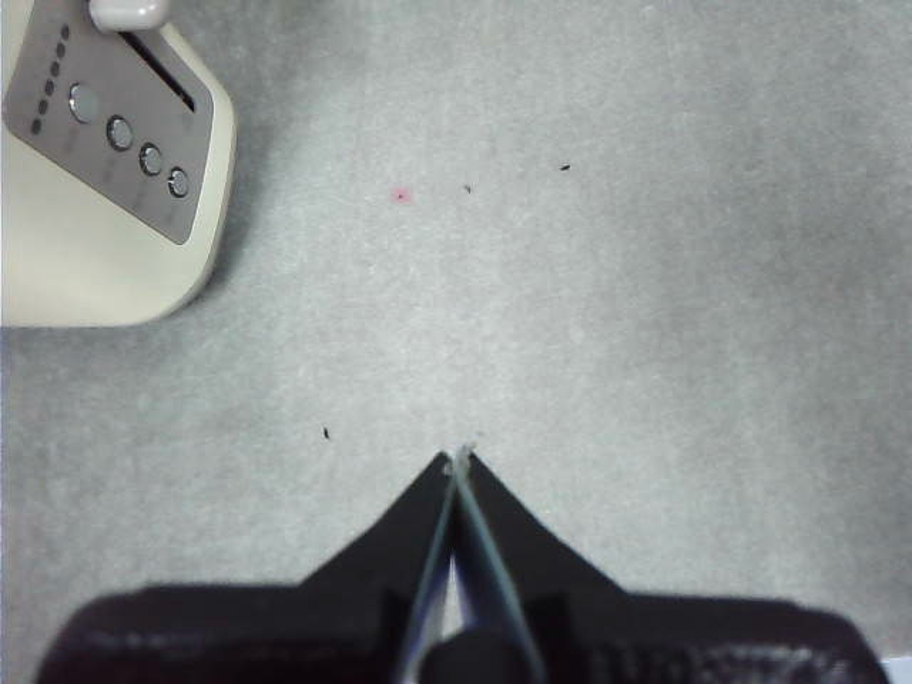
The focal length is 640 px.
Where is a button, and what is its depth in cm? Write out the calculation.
Position in the image: (83, 100)
Edge pixels: (84, 84), (84, 123)
Size in pixels = 123 - 84 = 39 px
Real size ≈ 1.4 cm
Distance = focal length × real size / size in pixels = 640 × 1.4 / 39 = 23.0 cm
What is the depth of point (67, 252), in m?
0.253
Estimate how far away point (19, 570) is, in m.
0.332
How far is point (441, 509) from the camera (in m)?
0.102
